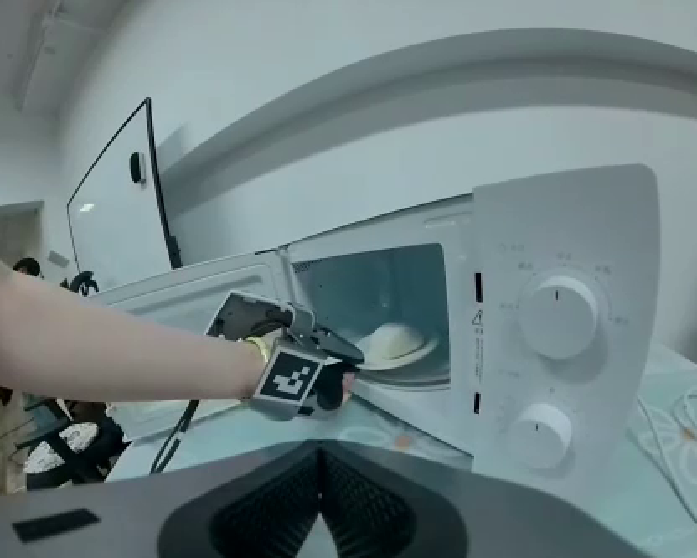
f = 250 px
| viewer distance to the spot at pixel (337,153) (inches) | 33.1 |
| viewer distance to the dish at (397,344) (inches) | 14.8 |
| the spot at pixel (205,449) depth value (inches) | 10.8 |
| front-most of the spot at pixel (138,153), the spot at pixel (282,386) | spot at pixel (282,386) |
